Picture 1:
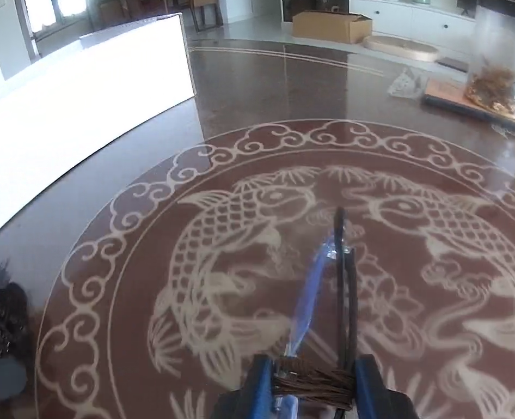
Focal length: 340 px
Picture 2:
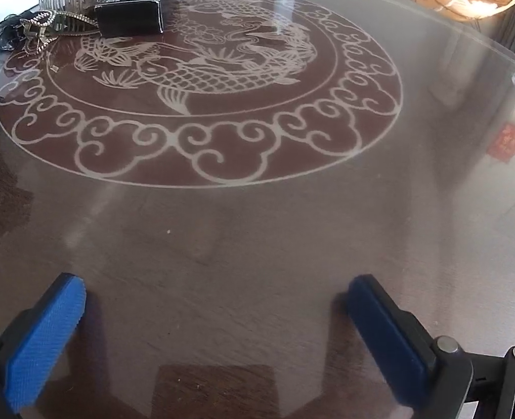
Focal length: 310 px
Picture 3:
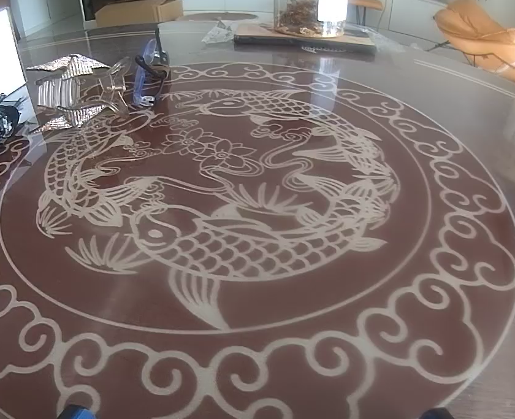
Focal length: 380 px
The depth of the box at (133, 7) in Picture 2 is 201 mm.
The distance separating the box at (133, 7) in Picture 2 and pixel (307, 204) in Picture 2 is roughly 211 mm.
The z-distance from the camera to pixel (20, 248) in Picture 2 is 113 mm.
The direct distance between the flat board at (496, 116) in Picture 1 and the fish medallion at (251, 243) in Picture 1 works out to 266 mm.
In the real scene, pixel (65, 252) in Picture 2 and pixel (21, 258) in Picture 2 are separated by 24 mm, point to point.
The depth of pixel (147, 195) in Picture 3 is 189 mm.
